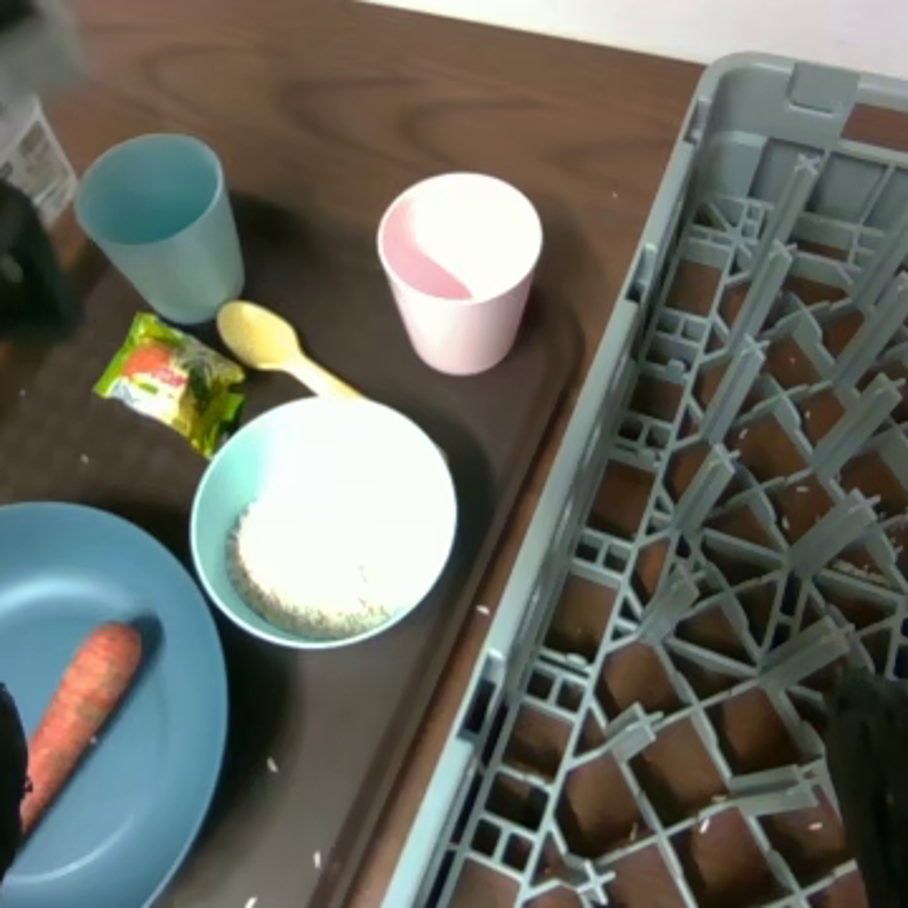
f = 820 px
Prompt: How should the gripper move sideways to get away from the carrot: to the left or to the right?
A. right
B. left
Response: A

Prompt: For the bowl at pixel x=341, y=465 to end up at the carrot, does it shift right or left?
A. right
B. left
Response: B

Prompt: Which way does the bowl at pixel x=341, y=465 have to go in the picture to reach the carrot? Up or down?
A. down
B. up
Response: A

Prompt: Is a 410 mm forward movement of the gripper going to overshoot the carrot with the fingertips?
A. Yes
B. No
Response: A

